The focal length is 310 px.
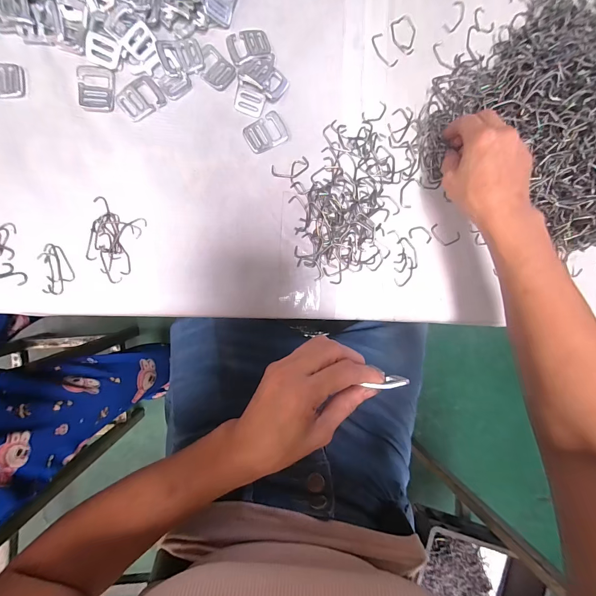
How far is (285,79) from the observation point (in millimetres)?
338

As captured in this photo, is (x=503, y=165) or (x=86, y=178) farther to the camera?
(x=86, y=178)

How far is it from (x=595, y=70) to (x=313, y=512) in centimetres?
52.2

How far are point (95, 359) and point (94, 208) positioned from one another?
13.45 inches

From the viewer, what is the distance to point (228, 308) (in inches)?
13.15

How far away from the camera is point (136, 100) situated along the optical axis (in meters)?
0.32

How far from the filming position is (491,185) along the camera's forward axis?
0.905 feet

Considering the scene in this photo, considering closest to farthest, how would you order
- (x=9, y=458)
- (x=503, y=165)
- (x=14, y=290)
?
(x=503, y=165) → (x=14, y=290) → (x=9, y=458)

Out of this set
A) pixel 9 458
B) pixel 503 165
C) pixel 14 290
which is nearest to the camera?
pixel 503 165

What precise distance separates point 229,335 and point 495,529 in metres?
0.84

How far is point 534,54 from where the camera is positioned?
1.130 feet

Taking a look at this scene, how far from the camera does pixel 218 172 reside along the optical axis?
333 mm

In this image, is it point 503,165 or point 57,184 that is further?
point 57,184

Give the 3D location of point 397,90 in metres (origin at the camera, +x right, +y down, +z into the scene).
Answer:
(0.116, -0.241, 0.358)

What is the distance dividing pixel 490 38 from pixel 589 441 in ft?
1.45

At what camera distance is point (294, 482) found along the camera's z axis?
0.31m

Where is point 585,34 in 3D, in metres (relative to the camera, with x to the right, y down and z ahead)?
(0.342, -0.314, 0.368)

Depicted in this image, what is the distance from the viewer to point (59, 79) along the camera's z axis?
31.0cm

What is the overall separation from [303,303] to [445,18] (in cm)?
37.8

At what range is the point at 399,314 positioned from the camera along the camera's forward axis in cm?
36.4

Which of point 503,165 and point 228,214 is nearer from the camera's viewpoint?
point 503,165

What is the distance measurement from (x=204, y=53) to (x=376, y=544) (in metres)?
0.51

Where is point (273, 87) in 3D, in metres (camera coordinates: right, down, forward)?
(-0.026, -0.229, 0.335)
